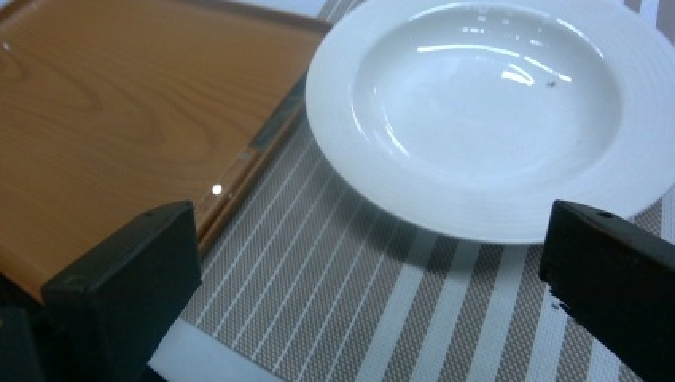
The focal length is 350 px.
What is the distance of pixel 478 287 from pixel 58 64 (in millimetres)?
396

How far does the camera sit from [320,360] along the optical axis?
16.8 centimetres

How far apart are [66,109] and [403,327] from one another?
31.3cm

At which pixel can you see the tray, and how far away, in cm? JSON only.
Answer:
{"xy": [120, 129], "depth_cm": 26.5}

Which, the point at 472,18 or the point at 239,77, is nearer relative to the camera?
the point at 472,18

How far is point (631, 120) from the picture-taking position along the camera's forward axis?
0.184 metres

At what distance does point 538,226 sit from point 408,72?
0.455 ft

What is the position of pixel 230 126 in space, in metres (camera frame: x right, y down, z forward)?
(-0.077, -0.046, 0.251)

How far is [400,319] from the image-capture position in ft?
0.566

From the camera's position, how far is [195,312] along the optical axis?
0.610 feet

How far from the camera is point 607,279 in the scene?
0.236ft

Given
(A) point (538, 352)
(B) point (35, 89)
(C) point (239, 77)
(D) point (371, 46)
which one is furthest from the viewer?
(B) point (35, 89)

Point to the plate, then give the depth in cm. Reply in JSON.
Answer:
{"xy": [495, 112], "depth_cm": 22.0}

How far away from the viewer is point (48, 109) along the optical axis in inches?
11.33

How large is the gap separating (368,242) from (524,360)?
9.1cm

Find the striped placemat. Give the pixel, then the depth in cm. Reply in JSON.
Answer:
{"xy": [343, 293], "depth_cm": 18.3}

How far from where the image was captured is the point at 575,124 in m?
0.206

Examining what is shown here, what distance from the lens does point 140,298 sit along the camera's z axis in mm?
66

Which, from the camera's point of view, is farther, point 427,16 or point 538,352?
point 427,16

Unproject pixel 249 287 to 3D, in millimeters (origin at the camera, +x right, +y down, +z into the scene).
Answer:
(-48, 53, 191)
